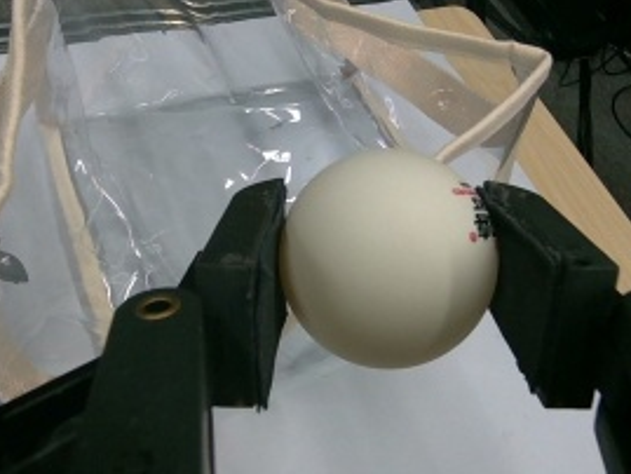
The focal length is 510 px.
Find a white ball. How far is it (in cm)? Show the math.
Position in the image: (388, 254)
Endpoints: (388, 151), (388, 367)
Apparent span = 367 - 151 = 216 px
True span ≈ 3.8 cm
Depth = focal length · true span / apparent span = 510 · 3.8 / 216 = 9.0 cm
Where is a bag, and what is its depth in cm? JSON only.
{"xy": [172, 97], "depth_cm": 38.3}
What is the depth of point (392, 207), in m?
0.086
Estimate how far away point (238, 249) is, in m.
0.075
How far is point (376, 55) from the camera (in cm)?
29.2
